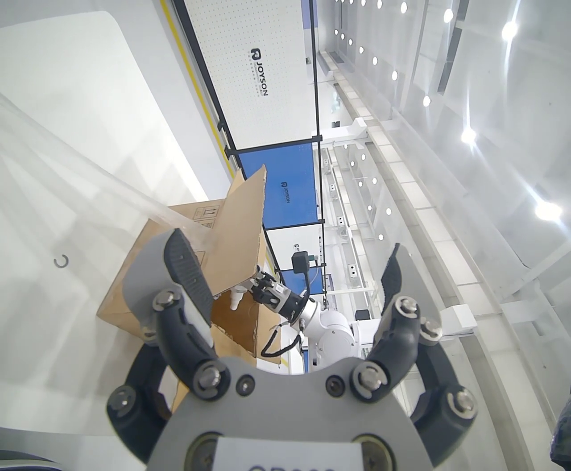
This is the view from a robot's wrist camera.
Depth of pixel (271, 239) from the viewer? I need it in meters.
approximately 4.034m

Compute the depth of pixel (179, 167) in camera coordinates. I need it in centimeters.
approximately 55.3cm

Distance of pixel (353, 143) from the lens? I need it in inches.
approximately 263.2in

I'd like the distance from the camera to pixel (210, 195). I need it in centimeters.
approximately 216.2cm

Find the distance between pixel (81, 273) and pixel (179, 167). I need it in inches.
approximately 14.0in

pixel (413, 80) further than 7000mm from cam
nope

